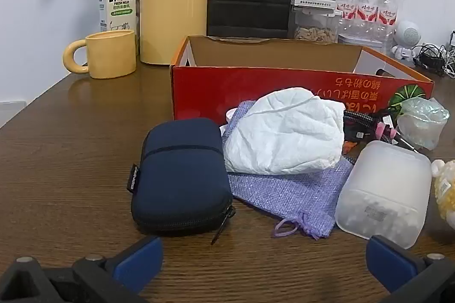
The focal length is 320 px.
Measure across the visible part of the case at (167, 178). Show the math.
Real size ≈ 7.2 cm
Endpoints: (128, 184), (226, 171)
Apparent size = √((226 - 128)² + (184 - 171)²) = 99 px
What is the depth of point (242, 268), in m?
0.189
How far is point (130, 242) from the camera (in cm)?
19.7
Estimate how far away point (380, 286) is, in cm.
18.0
